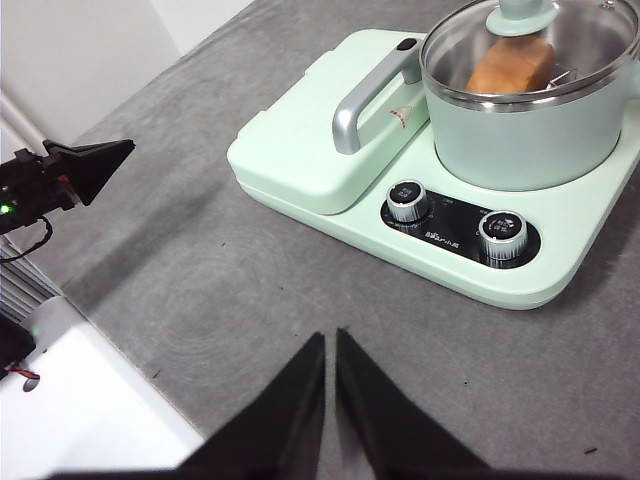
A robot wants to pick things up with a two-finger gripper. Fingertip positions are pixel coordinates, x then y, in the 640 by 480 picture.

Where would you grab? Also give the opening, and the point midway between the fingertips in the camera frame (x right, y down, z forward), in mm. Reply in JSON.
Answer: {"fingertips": [[464, 240], [544, 237]], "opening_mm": 56, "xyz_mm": [132, 0, 342]}

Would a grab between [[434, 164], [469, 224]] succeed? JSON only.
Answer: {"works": false, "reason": "misses"}

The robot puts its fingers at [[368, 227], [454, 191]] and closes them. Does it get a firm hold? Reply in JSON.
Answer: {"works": false, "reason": "blocked"}

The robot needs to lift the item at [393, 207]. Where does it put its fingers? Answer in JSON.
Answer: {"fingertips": [[397, 176], [420, 239]]}

